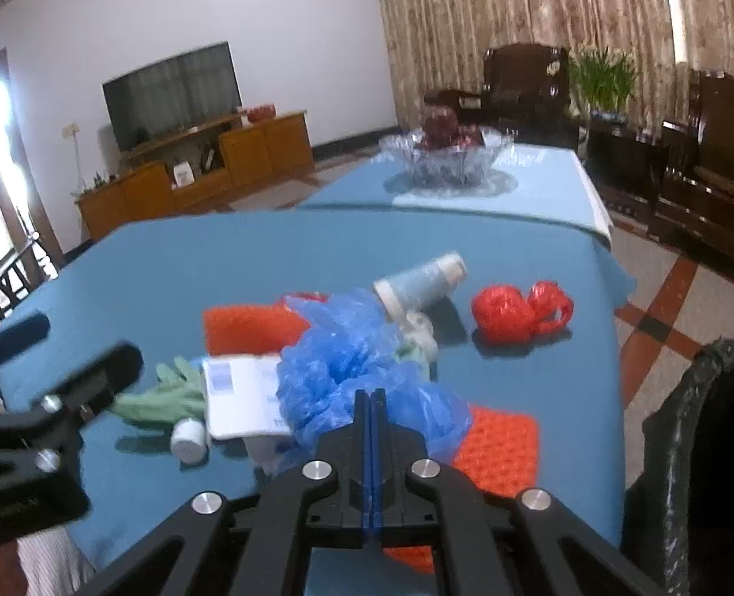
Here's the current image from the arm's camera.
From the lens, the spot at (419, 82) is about 3.239 meters away.
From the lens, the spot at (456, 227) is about 0.496 meters away.
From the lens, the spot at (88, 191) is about 2.116 meters away.
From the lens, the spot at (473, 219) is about 0.514 meters away.
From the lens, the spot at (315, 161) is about 3.415 meters away.
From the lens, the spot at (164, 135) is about 2.380 meters away.
